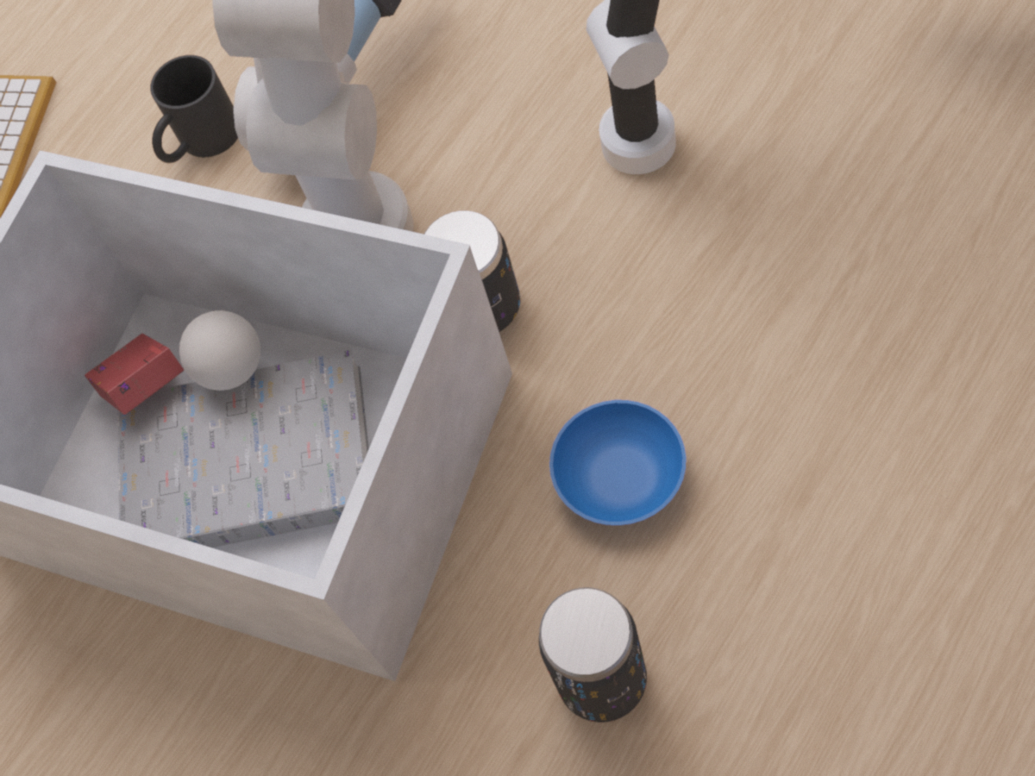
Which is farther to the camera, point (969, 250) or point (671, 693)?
point (969, 250)

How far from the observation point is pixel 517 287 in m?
1.274

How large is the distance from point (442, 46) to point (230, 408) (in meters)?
0.470

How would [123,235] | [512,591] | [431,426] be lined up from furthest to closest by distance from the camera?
[123,235]
[512,591]
[431,426]

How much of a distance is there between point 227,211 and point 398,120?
0.333 metres

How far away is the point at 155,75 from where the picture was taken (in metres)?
1.381

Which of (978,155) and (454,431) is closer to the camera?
(454,431)

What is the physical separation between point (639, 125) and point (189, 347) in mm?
465

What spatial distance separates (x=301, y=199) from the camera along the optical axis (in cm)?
138.5

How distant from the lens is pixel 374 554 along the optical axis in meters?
1.026

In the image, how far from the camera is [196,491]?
1211 mm

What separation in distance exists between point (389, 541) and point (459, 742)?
0.620 feet

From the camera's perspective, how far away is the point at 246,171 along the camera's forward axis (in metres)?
1.412

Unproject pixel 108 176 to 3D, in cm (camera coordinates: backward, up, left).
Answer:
(-115.0, 17.8, 34.5)

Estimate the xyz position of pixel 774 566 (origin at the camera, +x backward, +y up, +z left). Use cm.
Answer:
(-114.0, -14.9, -21.4)

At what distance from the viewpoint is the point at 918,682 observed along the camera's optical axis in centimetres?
108.0

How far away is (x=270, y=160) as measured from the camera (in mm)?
1191
